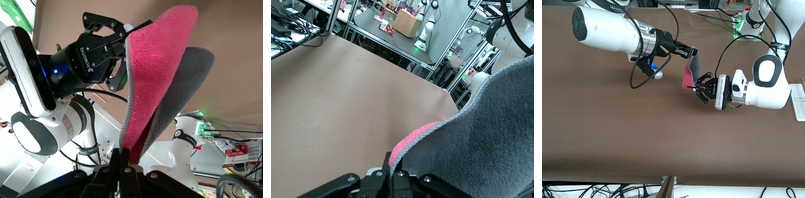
Is the folded towel @ (160, 70) out past 0.4 m from the camera? (Y/N)
N.
Is point (68, 61) out past 0.2 m from the camera? (Y/N)
Y.
Is point (37, 43) out past 1.6 m from the camera? (Y/N)
N.
Is point (106, 100) out past 3 m from the camera? (Y/N)
N.
